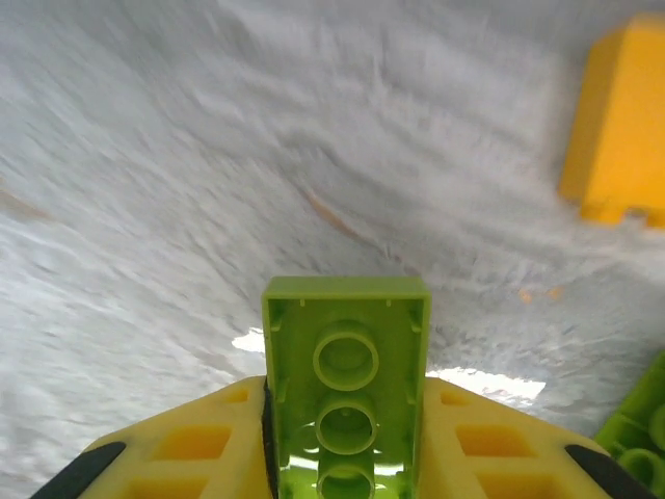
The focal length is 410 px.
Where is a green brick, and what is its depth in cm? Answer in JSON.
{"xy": [347, 337], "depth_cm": 7.8}
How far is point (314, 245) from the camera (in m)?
0.113
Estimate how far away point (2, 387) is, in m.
0.132
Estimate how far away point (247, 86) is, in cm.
10.7
